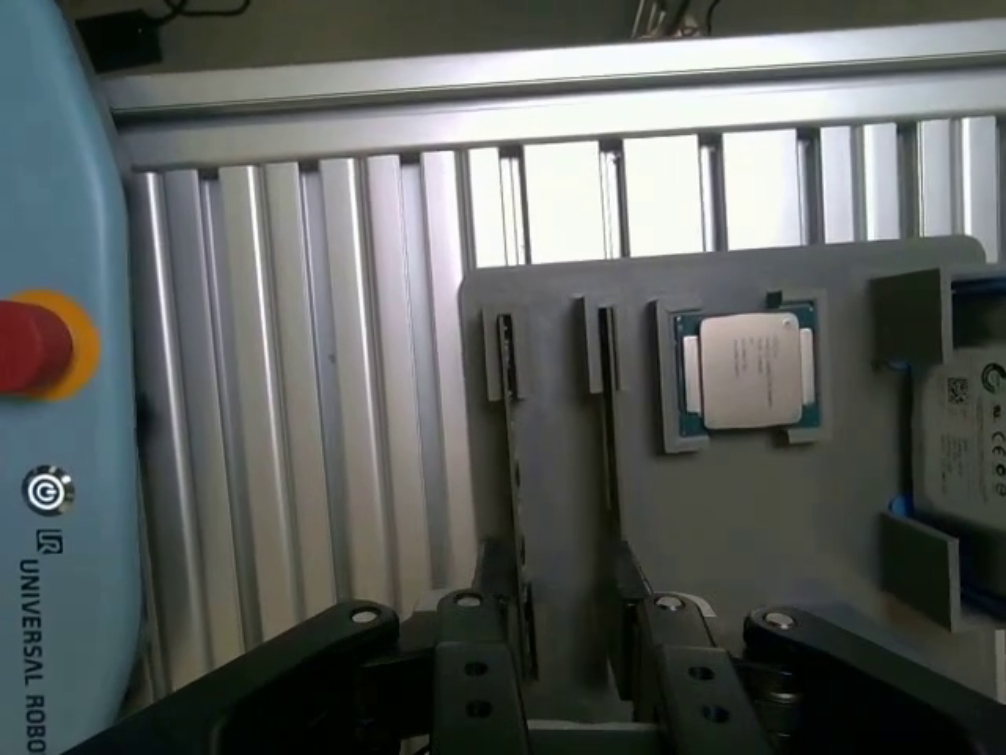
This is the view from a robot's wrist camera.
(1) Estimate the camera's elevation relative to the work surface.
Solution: The camera is at 25.0 cm.
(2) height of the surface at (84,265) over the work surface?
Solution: It's 4.2 cm up.
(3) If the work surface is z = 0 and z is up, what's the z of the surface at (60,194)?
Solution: Its height is 4.2 cm.
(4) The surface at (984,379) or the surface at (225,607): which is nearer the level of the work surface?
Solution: The surface at (225,607) is lower.
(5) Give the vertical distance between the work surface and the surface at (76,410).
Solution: It's 4.2 cm up.
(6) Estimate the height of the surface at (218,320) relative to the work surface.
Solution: Its height is 0.0 cm.
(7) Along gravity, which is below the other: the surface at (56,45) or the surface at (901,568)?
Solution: It's the surface at (901,568).
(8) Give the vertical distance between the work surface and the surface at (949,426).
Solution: Its height is 3.4 cm.
